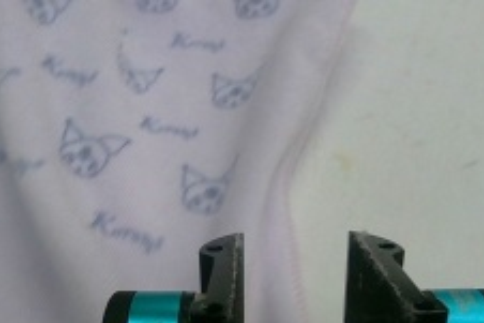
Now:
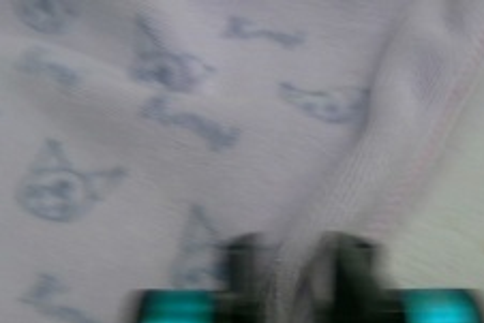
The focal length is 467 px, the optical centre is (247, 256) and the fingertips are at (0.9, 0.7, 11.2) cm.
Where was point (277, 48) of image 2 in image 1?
[206, 53]
